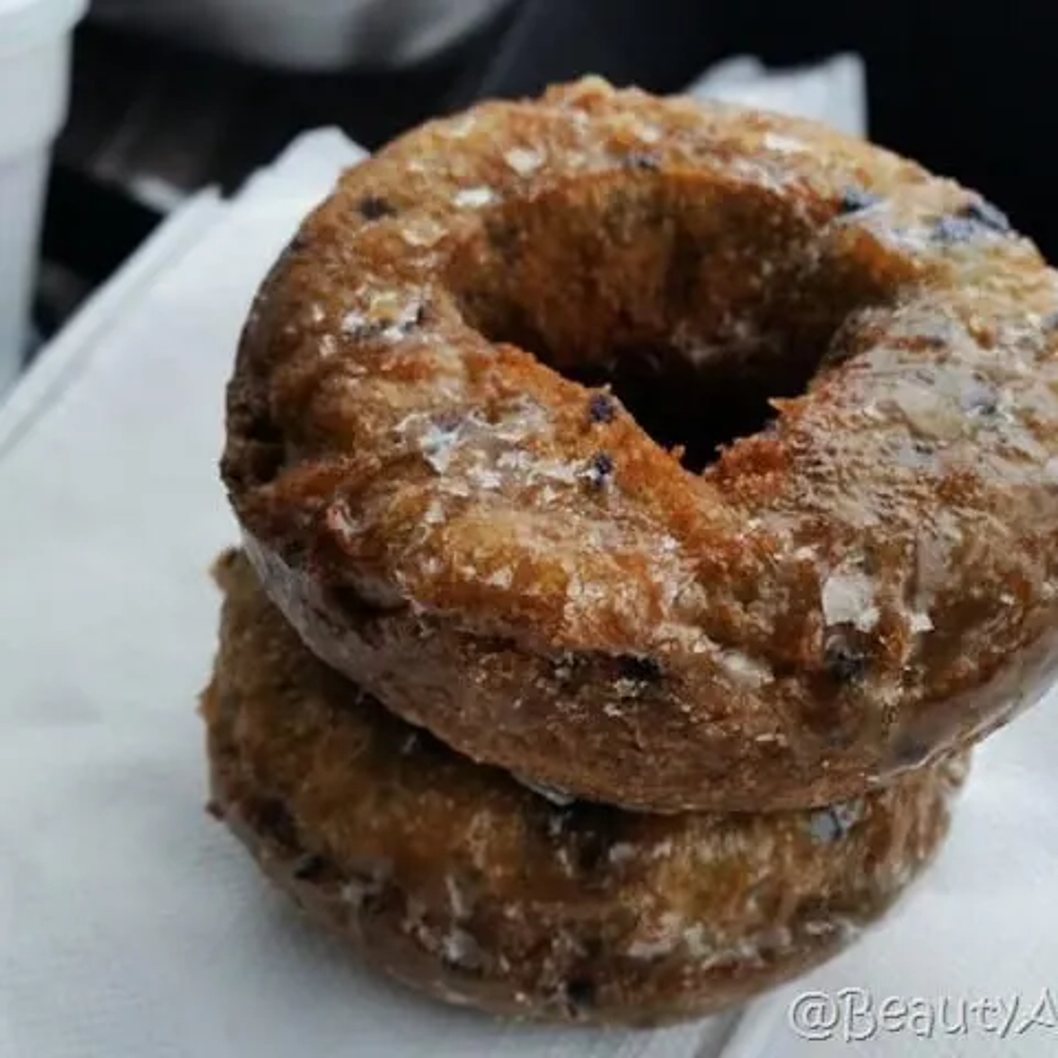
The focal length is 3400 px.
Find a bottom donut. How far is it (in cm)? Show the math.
Location: (534, 856)
Edge pixels: (210, 763), (851, 935)
Span in the image = sqrt((851 - 210)**2 + (935 - 763)**2) = 664 px
True span ~ 7.2 cm
Distance = focal length * true span / span in the image = 3400 * 7.2 / 664 = 36.9 cm
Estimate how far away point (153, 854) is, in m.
0.394
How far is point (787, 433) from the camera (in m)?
0.352
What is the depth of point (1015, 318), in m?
0.368
